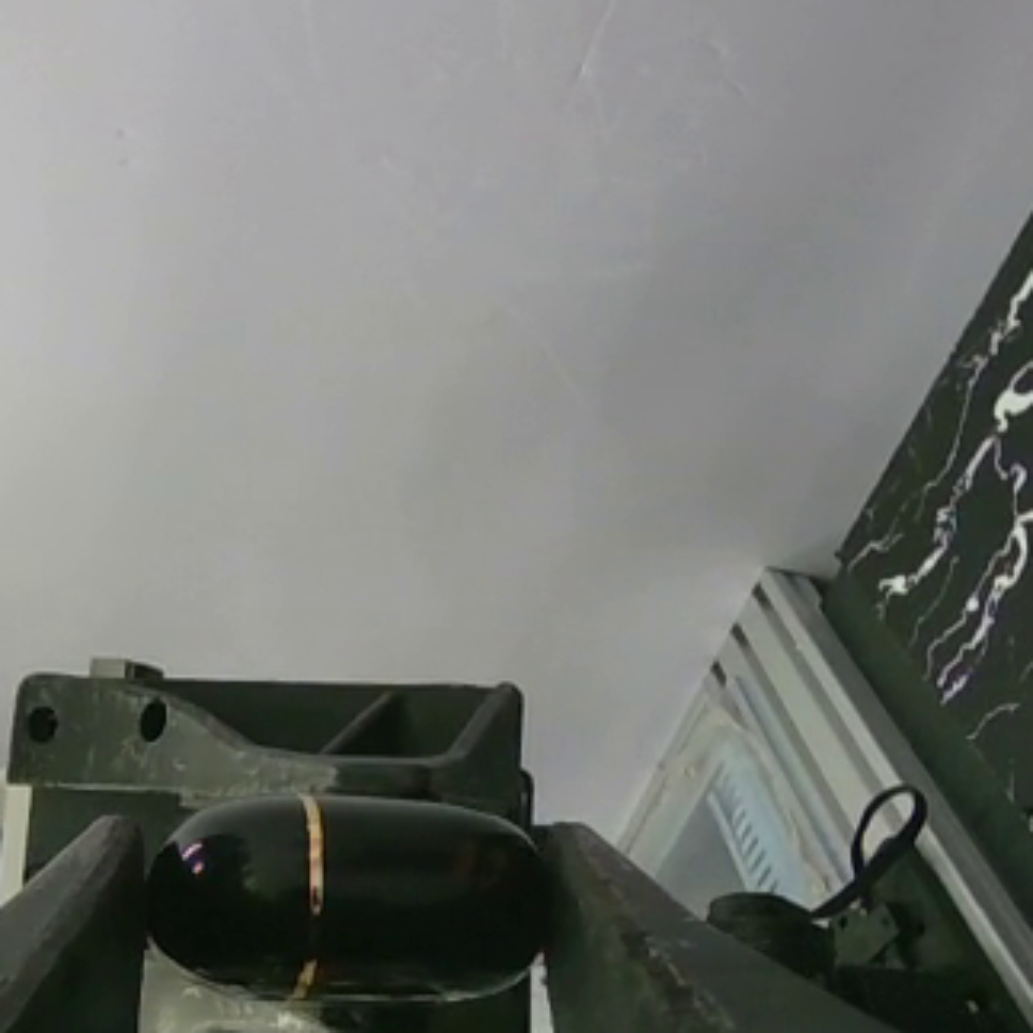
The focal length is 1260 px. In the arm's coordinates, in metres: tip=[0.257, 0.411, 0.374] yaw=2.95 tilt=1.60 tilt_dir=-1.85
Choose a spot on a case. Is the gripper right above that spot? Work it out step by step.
Case: pixel (343, 893)
Spot straight below the gripper: right of the image
Error right in the image ≈ 0.011 m (measured in the arm's xy plane; from this camera angle, the point appears left of the landing spot)
Error up in the image ≈ -0.017 m
Image right, in the arm's axes = (cos(yaw), sin(yaw)) = (cos(2.95), sin(2.95)) = (-0.982, 0.190)
Image up, in the arm's axes = (-sin(yaw), cos(yaw)) = (-0.190, -0.982)
Move = error right × image right + error up × image up = 0.011 × (-0.982, 0.190) + (-0.017) × (-0.190, -0.982) = (-0.008, 0.019) m
Goal = tip + move = (0.257, 0.411) + (-0.008, 0.019) = (0.249, 0.430) m
Length of the move = √((-0.008)² + 0.019²) = 0.021 m
Lined up (within 0.02 m)? 0.021 ≥ 0.02, so no
